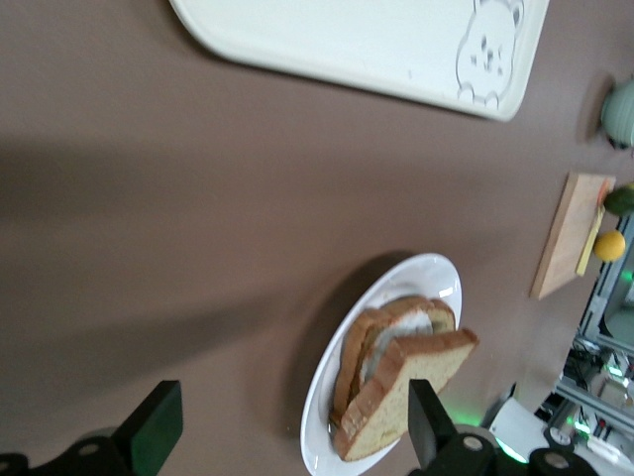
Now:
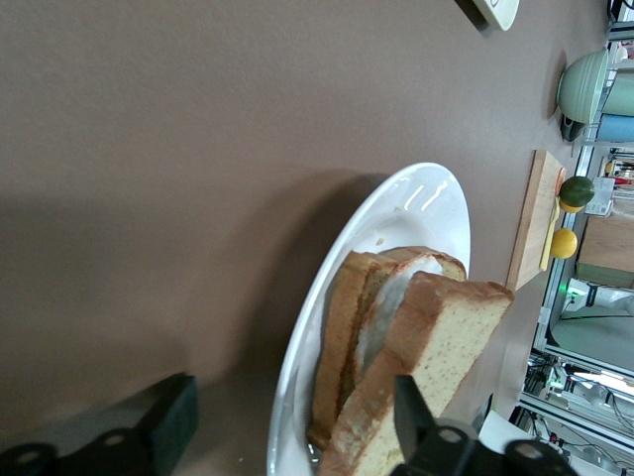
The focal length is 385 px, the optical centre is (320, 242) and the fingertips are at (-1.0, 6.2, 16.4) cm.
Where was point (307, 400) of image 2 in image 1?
[329, 397]
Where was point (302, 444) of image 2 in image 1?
[324, 423]
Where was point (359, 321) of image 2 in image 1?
[362, 355]
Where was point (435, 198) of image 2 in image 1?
[430, 270]
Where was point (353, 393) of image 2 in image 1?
[354, 399]
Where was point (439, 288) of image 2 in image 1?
[402, 350]
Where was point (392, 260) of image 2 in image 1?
[388, 316]
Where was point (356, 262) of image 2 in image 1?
[361, 322]
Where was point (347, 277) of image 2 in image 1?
[355, 330]
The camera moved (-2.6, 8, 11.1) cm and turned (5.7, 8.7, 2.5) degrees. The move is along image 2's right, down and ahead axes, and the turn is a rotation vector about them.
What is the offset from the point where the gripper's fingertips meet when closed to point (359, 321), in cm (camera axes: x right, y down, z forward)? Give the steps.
In image 1: (362, 355)
Lens distortion: small
With the camera's turn undone = (362, 355) rotated by (-5.7, -8.7, -2.5) degrees = (310, 396)
Disparity in y = 396 - 321 = 75 px
Pixels from centre = 396 - 242 = 154 px
Depth = (focal length × move down - pixels from centre × move ahead) / disparity = (385 × 8 - 154 × 11.1) / 75 = (3080 - 1709.4) / 75 = 1370.6 / 75 = 18.3 cm
Right of the camera = (x - centre x) × depth / focal length = (359 - 320) × 18.3 / 385 = 1.9 cm
Down from the camera = (y - centre y) × depth / focal length = (321 - 242) × 18.3 / 385 = 3.8 cm
Offset = (right, down, depth) - fingertips = (1.9, 3.8, 18.3) - (-1.0, 6.2, 16.4) = (2.9, -2.4, 1.9) cm
Between the fingers? no
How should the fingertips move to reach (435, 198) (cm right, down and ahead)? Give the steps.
In image 1: (430, 270)
Lens distortion: small
With the camera's turn undone = (430, 270) rotated by (-5.7, -8.7, -2.5) degrees = (372, 304)
Disparity in y = 304 - 198 = 106 px
Pixels from centre = 304 - 242 = 62 px
Depth = (focal length × move down - pixels from centre × move ahead) / disparity = (385 × 8 - 62 × 11.1) / 106 = (3080 - 688.2) / 106 = 2391.8 / 106 = 22.6 cm
Right of the camera = (x - centre x) × depth / focal length = (435 - 320) × 22.6 / 385 = 6.8 cm
Down from the camera = (y - centre y) × depth / focal length = (198 - 242) × 22.6 / 385 = -2.6 cm
Offset = (right, down, depth) - fingertips = (6.8, -2.6, 22.6) - (-1.0, 6.2, 16.4) = (7.8, -8.8, 6.2) cm
Between the fingers? no
